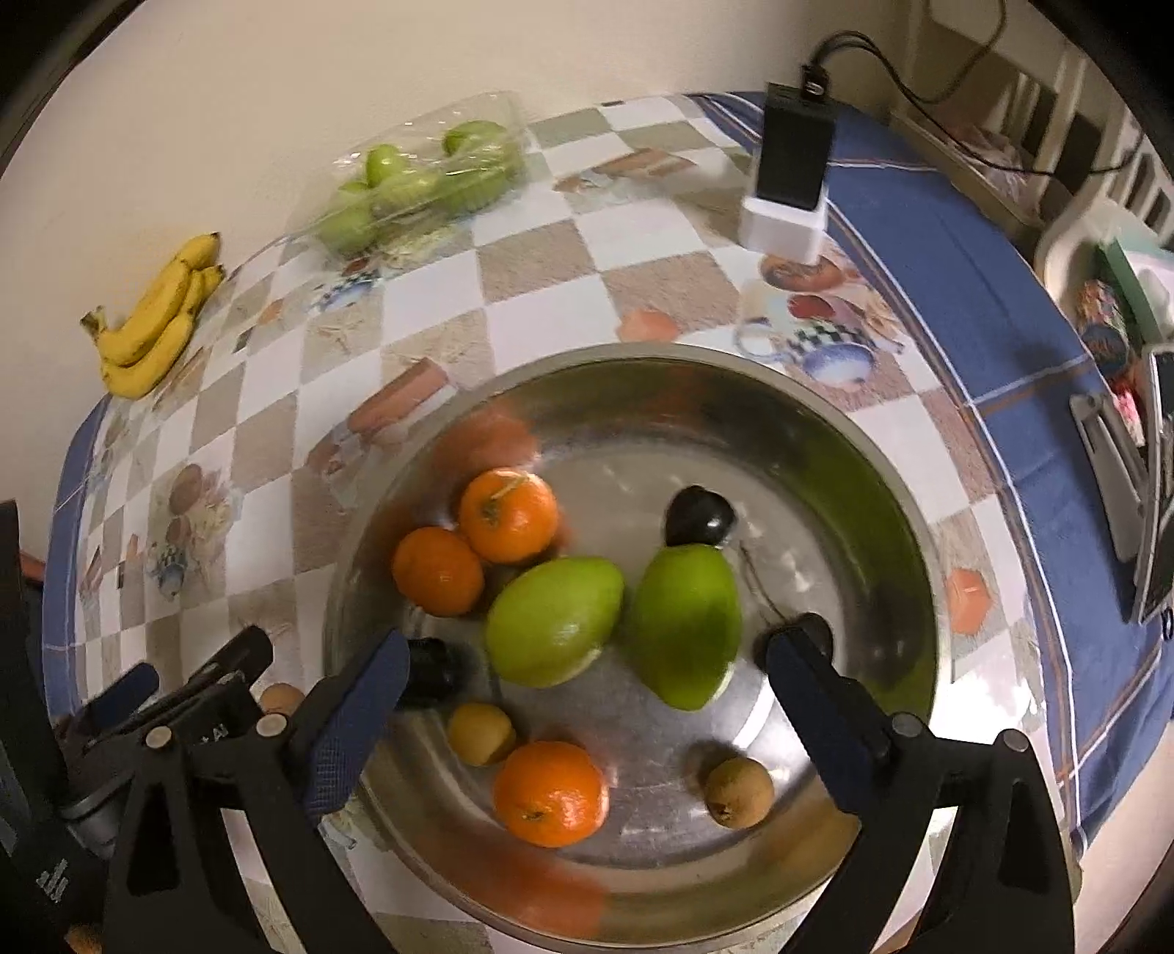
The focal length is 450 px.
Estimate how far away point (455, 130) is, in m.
0.264
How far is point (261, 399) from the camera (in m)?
0.248
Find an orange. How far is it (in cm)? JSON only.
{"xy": [548, 789], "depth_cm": 12.4}
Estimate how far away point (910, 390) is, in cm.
17.7
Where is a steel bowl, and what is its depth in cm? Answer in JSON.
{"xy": [621, 425], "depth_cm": 18.8}
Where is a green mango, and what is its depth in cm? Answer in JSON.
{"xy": [687, 610], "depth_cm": 13.4}
